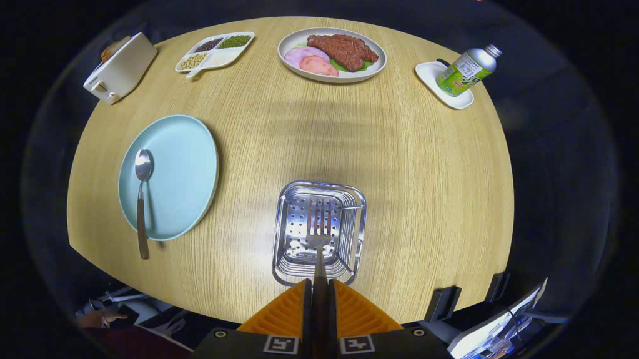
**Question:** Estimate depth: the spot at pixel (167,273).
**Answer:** 22.1 centimeters

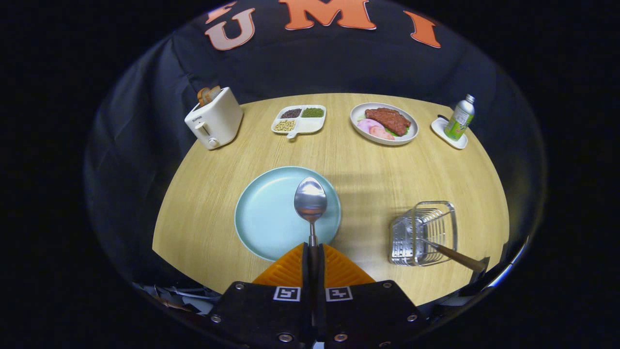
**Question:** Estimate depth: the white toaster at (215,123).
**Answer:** 36.9 centimeters

